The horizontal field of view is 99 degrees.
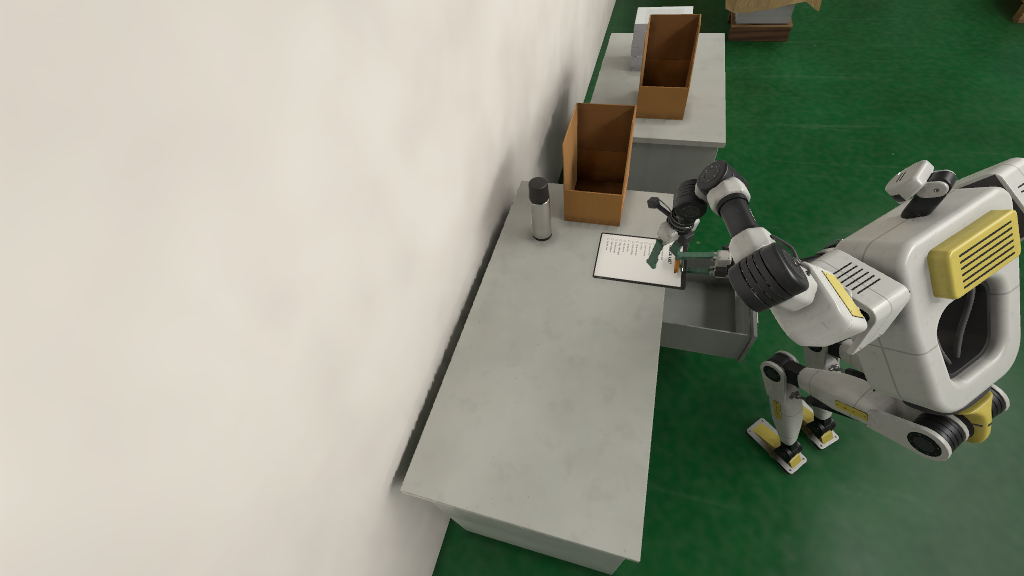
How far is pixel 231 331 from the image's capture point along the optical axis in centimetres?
67.4

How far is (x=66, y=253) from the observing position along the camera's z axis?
46.3 centimetres

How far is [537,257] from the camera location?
1674mm

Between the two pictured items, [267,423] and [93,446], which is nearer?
[93,446]

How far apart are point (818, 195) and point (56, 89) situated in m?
3.303

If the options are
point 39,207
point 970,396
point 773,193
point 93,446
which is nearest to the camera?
point 39,207

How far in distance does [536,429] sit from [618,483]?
0.862 feet

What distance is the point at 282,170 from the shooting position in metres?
0.722

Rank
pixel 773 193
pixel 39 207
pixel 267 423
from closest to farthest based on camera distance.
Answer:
pixel 39 207 < pixel 267 423 < pixel 773 193

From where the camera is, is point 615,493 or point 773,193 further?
point 773,193

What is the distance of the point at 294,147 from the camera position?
0.740 metres

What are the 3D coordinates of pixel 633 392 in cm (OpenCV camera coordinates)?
(36.4, 31.3, 131.0)

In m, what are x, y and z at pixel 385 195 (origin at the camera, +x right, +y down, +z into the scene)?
(-0.296, -0.216, 1.025)

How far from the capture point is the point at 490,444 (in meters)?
1.266

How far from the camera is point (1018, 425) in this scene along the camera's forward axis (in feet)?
5.977

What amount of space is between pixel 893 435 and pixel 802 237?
1572 mm

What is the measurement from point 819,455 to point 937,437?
2.532 feet

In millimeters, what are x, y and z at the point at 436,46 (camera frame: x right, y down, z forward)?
(-198, -635, 1151)

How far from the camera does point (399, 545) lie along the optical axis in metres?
1.396

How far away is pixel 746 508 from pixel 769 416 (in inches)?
16.78

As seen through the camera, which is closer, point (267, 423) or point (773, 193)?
point (267, 423)

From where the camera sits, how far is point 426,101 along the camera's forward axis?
1.144 m

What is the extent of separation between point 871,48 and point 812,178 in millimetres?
1852
